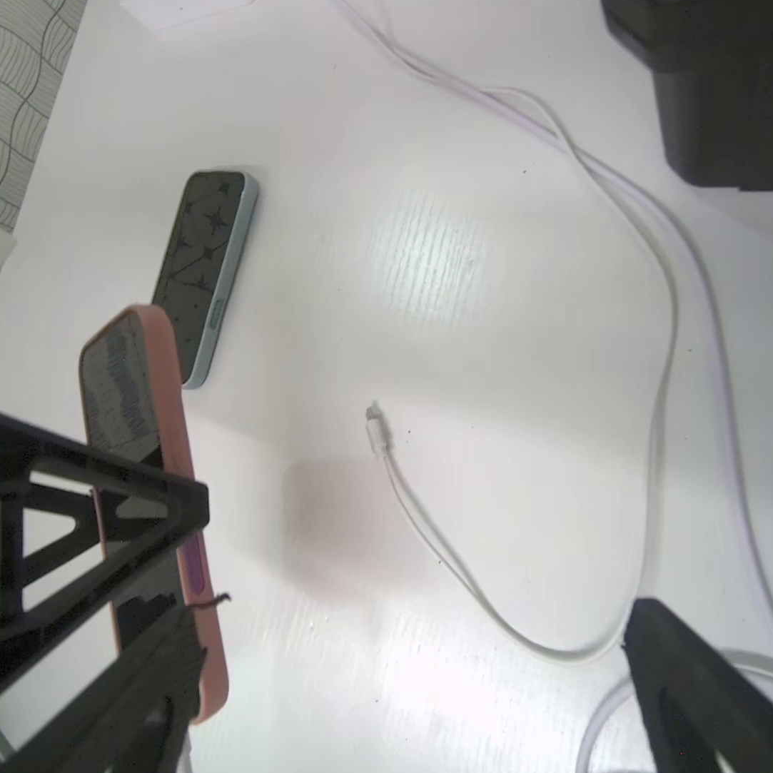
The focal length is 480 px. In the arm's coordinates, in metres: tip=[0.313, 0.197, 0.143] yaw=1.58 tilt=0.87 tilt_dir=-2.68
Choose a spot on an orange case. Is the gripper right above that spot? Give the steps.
Orange case: pixel (157, 332)
Going straight down, the gripper lands at: (550, 574)
Error right in the picture ≈ -0.127 m
Error up in the picture ≈ 0.087 m
Picture right, in the arm's axes = (cos(yaw), sin(yaw)) = (cos(1.58), sin(1.58)) = (-0.009, 1.000)
Picture up, in the arm's axes = (-sin(yaw), cos(yaw)) = (-1.000, -0.009)
Move = error right × picture right + error up × picture up = -0.127 × (-0.009, 1.000) + 0.087 × (-1.000, -0.009) = (-0.086, -0.128) m
New position = tip + move = (0.313, 0.197) + (-0.086, -0.128) = (0.227, 0.069) m
Length of the move = √((-0.086)² + (-0.128)²) = 0.154 m
Lined up (within 0.02 m)? 0.154 ≥ 0.02, so no
